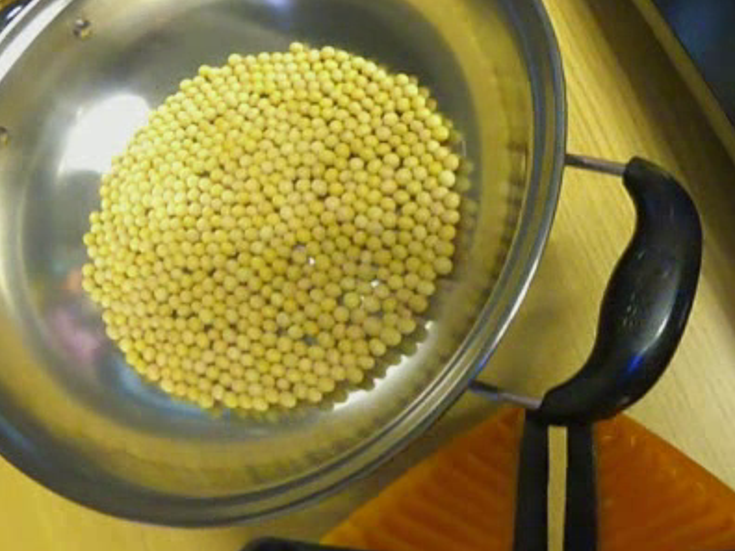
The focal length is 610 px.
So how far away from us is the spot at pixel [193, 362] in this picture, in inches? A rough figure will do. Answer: 9 inches
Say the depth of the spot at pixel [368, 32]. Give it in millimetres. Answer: 244 millimetres
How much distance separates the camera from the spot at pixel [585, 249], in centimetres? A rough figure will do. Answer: 22 centimetres
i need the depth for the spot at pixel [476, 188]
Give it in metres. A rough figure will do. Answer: 0.21 metres
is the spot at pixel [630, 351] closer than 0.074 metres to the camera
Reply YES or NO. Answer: NO
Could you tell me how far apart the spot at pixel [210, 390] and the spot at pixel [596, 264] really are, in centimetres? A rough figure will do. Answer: 16 centimetres
